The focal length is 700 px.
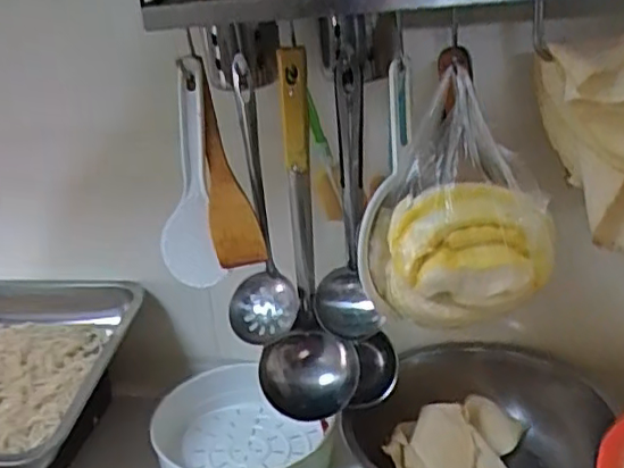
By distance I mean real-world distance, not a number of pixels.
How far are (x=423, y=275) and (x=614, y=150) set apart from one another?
0.18 metres

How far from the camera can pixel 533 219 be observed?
53.7 cm

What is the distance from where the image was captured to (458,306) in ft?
1.87

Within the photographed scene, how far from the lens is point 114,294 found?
2.776 feet

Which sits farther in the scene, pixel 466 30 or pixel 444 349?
pixel 444 349

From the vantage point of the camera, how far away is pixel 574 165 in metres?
0.59

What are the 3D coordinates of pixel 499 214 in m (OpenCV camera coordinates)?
(0.144, -0.015, 0.543)

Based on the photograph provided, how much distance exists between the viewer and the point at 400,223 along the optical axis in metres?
0.56

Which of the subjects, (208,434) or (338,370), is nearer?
(338,370)

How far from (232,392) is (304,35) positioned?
48.1 centimetres

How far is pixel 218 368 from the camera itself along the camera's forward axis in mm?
884

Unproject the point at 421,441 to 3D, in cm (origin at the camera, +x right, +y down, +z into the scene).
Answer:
(11.2, 21.3, 72.3)

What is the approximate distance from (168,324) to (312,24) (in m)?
0.45

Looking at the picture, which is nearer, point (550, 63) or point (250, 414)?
point (550, 63)

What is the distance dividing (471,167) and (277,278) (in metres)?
0.22

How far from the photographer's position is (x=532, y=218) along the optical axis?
538mm

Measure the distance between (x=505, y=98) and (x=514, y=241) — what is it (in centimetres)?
26.7

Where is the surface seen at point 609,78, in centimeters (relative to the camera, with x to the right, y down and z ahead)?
(22.2, -11.5, 52.8)

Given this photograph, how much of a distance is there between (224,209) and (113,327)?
297 millimetres

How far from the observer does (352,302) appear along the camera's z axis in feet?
2.15

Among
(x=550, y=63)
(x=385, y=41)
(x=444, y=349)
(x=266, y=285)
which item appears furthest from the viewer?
(x=444, y=349)

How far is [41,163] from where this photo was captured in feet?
2.90

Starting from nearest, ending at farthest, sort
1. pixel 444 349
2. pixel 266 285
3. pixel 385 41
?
pixel 385 41 → pixel 266 285 → pixel 444 349
